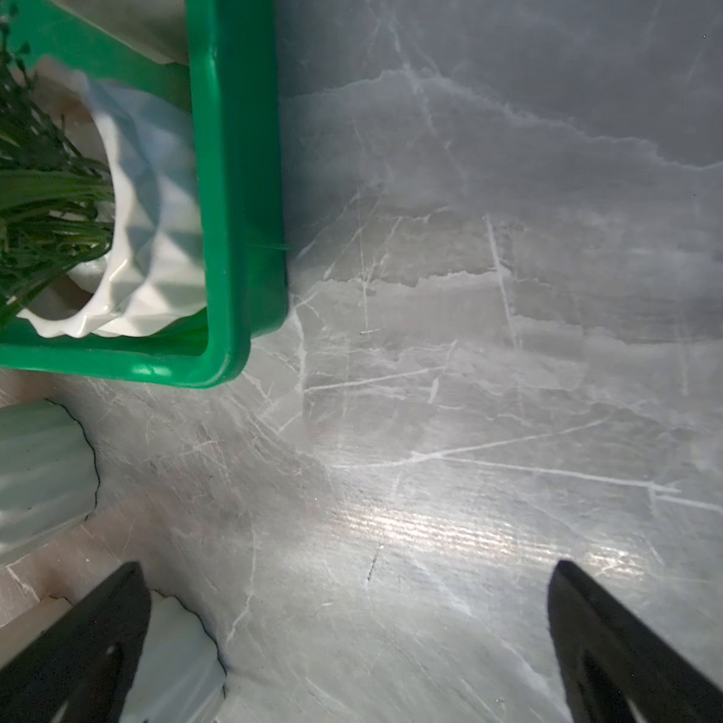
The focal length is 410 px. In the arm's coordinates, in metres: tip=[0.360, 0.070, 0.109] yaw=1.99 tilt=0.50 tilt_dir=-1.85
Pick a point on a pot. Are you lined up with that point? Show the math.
Pot: at (3, 465)
Where the gripper would land: (433, 444)
Offset right in the image ≈ -0.239 m
Offset up in the image ≈ -0.033 m
Image right, in the arm's axes = (cos(yaw), sin(yaw)) = (cos(1.99), sin(1.99)) = (-0.407, 0.913)
Image up, in the arm's axes = (-sin(yaw), cos(yaw)) = (-0.913, -0.407)
Move = offset right · image right + offset up · image up = -0.239 · (-0.407, 0.913) + (-0.033) · (-0.913, -0.407) = (0.127, -0.205) m
Target = tip + move = (0.360, 0.070) + (0.127, -0.205) = (0.487, -0.135) m
Length of the move = √(0.127² + (-0.205)²) = 0.241 m
Lined up (within 0.02 m)? 0.241 ≥ 0.02, so no
